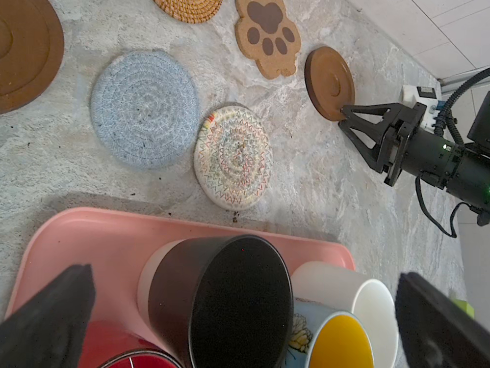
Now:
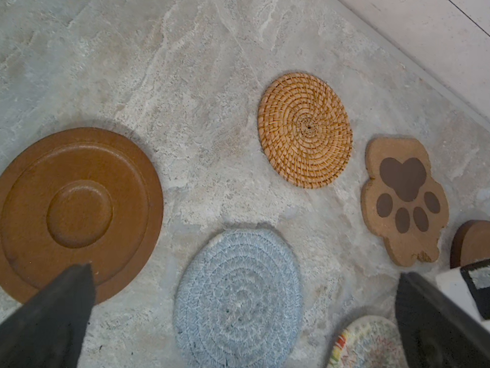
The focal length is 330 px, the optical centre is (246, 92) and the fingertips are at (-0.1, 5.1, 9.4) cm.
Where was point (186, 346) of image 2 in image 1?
[107, 135]
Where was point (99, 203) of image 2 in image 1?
out of view
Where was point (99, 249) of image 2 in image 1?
[6, 65]
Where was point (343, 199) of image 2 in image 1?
[221, 33]
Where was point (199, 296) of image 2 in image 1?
[111, 100]
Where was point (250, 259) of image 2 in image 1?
[151, 73]
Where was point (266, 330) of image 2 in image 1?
[172, 122]
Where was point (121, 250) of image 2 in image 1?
[28, 65]
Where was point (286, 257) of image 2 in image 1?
[181, 71]
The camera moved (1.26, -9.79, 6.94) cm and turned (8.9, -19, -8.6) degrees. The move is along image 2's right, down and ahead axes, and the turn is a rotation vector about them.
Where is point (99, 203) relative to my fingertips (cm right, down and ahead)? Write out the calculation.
Match in image 1: out of view, so can't triangulate
Depth by eye ~ 23.6 cm
Right of the camera ~ -10.5 cm
Down from the camera ~ 7.4 cm
From the fingertips = (right, down, depth) - fingertips = (-10.5, 7.4, 23.6) - (-0.1, 5.1, 9.4) = (-10.4, 2.3, 14.2) cm
Would closing now pinch that exact spot? no
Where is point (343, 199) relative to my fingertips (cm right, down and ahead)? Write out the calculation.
Match in image 1: (221, 33)
Lens distortion: small, but non-square pixels can throw off triangulation
Depth by eye ~ 32.4 cm
Right of the camera ~ 9.6 cm
Down from the camera ~ 9.8 cm
From the fingertips = (right, down, depth) - fingertips = (9.6, 9.8, 32.4) - (-0.1, 5.1, 9.4) = (9.7, 4.7, 23.0) cm
Would closing now pinch that exact spot? no
